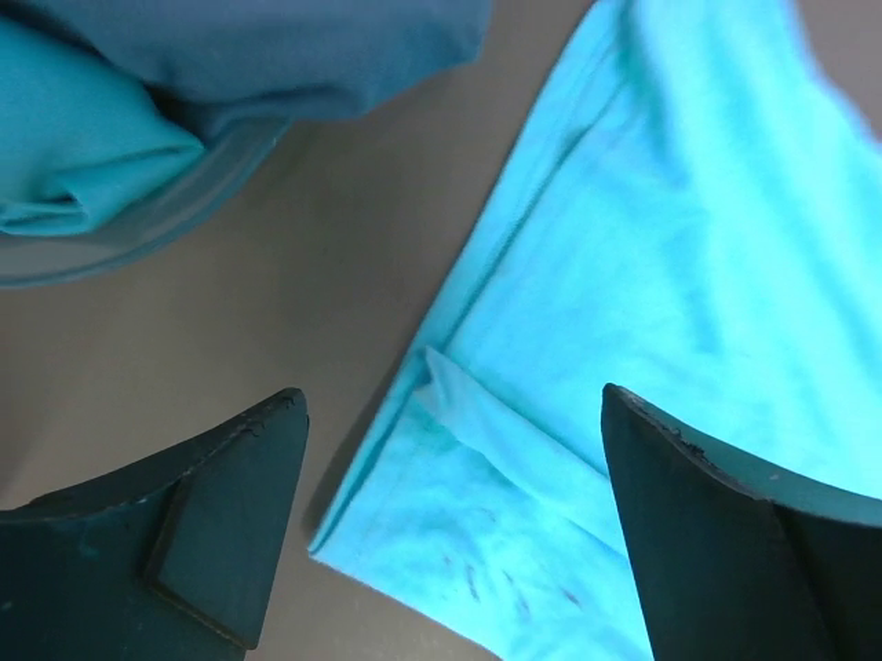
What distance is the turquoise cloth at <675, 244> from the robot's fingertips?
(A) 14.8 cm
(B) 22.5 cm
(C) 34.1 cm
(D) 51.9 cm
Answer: (A)
